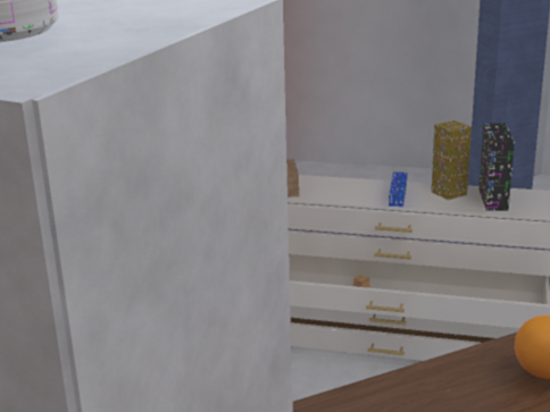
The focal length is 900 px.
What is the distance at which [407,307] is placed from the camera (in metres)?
2.429

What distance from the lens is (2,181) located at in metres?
0.437

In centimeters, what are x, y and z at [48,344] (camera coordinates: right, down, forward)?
(-11.8, 7.2, 46.8)

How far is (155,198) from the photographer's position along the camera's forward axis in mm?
519

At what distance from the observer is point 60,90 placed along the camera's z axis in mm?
431

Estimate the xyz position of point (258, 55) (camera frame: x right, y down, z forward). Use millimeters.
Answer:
(-11, -102, 607)

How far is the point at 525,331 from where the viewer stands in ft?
3.690

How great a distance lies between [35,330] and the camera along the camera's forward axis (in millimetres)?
468

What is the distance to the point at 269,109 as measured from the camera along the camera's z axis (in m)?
0.636

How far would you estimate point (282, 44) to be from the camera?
0.637m

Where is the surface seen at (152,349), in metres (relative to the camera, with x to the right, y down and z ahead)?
(-0.074, 0.087, 0.543)

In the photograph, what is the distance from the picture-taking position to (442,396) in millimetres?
1111
